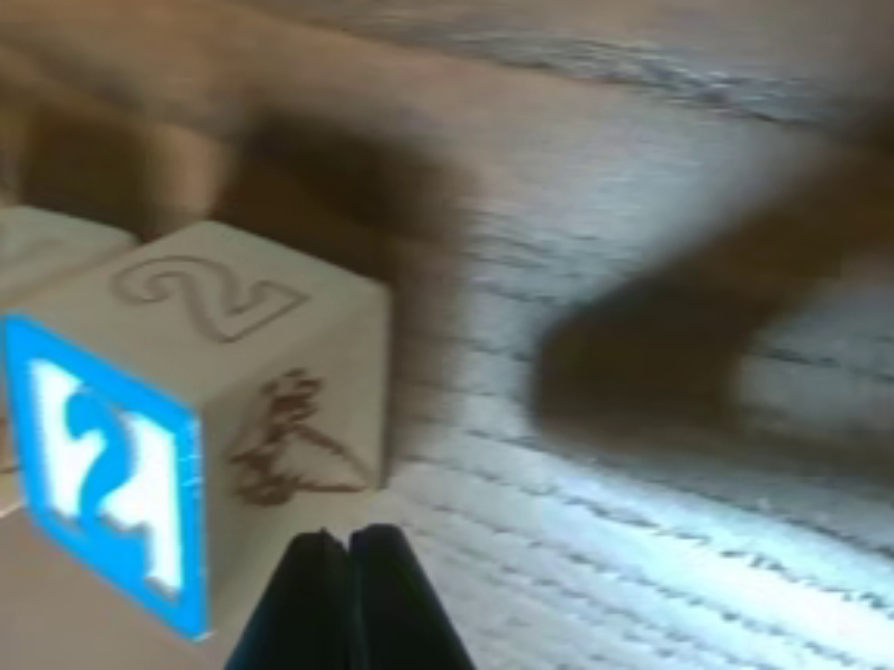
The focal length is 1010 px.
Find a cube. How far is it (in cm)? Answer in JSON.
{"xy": [194, 359], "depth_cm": 9.6}
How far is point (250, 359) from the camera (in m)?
0.097
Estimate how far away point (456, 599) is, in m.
0.121
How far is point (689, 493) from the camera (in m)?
0.095
